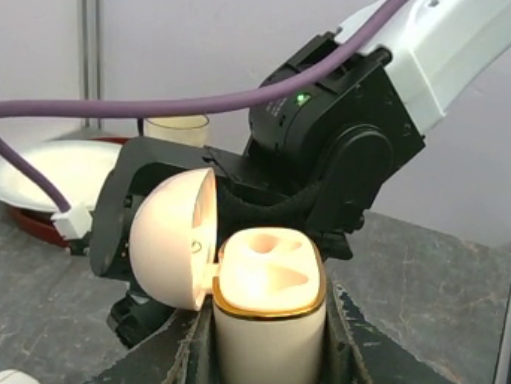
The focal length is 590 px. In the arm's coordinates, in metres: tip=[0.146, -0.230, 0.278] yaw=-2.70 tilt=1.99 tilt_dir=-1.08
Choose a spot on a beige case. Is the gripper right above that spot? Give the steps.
Beige case: pixel (266, 277)
Where the gripper would land: below the picture
Offset right in the picture ≈ -0.003 m
Offset up in the picture ≈ -0.023 m (as if seen from straight overhead; perspective puts the point's pixel above the landing spot)
Picture right, in the arm's axes = (cos(yaw), sin(yaw)) = (cos(-2.70), sin(-2.70)) = (-0.904, -0.427)
Picture up, in the arm's axes = (-sin(yaw), cos(yaw)) = (0.427, -0.904)
Move = offset right × picture right + offset up × picture up = -0.003 × (-0.904, -0.427) + (-0.023) × (0.427, -0.904) = (-0.007, 0.022) m
Target = tip + move = (0.146, -0.230) + (-0.007, 0.022) = (0.139, -0.208) m
Distance to move = √((-0.007)² + 0.022²) = 0.023 m
Lined up (within 0.02 m)? 0.023 ≥ 0.02, so no
